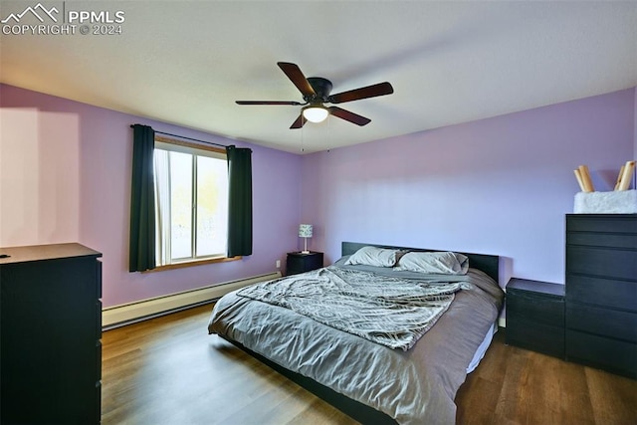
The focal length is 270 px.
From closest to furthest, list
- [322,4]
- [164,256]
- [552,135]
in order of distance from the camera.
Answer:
[322,4]
[552,135]
[164,256]

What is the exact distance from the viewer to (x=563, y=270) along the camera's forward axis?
271 cm

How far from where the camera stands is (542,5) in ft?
4.81

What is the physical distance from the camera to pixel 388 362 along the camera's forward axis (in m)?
1.53

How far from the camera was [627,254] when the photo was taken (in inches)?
84.0

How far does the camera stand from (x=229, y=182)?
157 inches

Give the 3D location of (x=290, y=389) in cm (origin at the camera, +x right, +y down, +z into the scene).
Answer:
(-21, 130, 196)

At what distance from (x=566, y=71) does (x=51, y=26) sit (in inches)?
145

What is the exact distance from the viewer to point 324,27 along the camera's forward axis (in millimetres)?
1637

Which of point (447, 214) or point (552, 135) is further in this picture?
point (447, 214)

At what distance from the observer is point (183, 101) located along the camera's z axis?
272 centimetres

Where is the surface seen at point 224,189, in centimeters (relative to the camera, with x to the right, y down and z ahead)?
(-145, -35, 411)

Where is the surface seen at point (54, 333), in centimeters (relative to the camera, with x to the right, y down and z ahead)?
(-137, 63, 138)

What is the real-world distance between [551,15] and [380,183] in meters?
2.70

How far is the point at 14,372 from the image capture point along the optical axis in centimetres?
128

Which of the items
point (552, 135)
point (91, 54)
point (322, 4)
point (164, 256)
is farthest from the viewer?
point (164, 256)

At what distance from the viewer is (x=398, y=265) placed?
342 centimetres

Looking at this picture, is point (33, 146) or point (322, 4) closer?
point (322, 4)

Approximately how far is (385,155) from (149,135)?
3.17 meters

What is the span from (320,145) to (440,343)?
11.5ft

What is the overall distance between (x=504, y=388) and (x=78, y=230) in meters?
4.14

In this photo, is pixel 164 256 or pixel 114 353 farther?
pixel 164 256

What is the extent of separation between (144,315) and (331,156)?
3536 mm
